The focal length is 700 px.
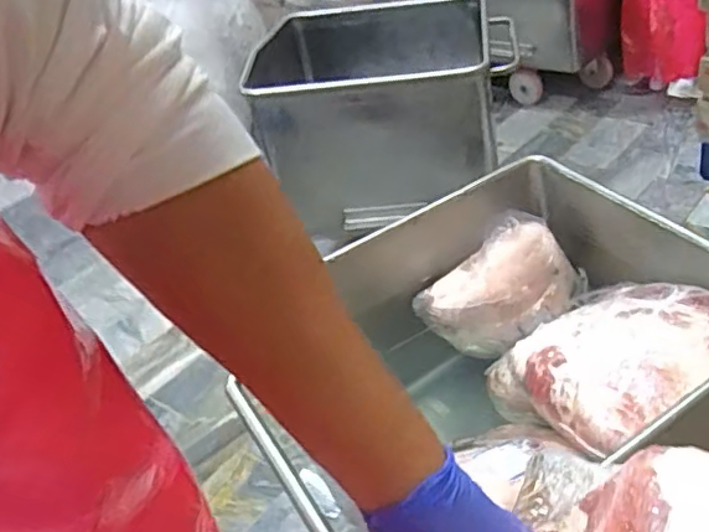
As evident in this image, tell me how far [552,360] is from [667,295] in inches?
8.27

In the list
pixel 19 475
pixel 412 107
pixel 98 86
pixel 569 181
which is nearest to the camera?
pixel 19 475

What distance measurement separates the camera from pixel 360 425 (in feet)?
1.148

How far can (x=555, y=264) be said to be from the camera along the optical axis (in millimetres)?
1256

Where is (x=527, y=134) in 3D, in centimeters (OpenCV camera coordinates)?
(72.2, -54.1, 281.5)

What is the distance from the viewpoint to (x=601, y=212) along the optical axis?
47.63 inches

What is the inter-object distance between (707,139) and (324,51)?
1333 millimetres

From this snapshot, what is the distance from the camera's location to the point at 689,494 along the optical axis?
43.0cm

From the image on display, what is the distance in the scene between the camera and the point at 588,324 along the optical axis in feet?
3.358

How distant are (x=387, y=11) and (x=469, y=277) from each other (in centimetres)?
137.8

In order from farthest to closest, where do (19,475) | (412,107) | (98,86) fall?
(412,107)
(98,86)
(19,475)

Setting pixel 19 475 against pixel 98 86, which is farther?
pixel 98 86

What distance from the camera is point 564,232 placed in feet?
4.254

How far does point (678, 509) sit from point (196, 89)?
0.382 m

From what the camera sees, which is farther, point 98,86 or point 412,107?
point 412,107

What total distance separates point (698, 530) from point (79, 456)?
357 millimetres

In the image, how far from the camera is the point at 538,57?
2.769 metres

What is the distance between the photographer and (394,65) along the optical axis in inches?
94.76

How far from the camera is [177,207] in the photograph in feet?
1.146

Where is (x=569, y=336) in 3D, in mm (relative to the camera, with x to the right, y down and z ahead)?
(331, 108, 1023)

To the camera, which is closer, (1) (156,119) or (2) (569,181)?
(1) (156,119)

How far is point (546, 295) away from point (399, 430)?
0.948 m

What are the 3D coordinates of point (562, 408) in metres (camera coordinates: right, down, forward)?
(0.305, 0.209, 0.976)
